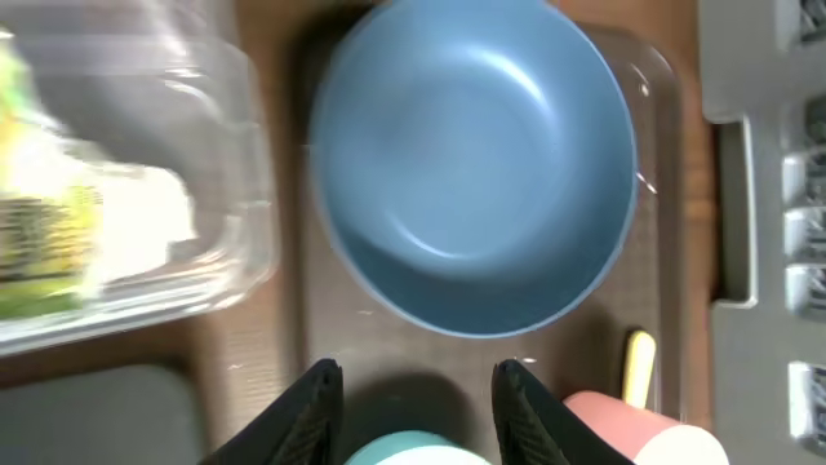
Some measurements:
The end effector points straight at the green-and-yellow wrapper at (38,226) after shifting 151mm left and 2mm up.
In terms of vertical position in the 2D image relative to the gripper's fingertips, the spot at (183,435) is further down.
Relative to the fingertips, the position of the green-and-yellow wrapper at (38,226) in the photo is higher.
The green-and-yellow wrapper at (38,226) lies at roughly 166mm from the camera.
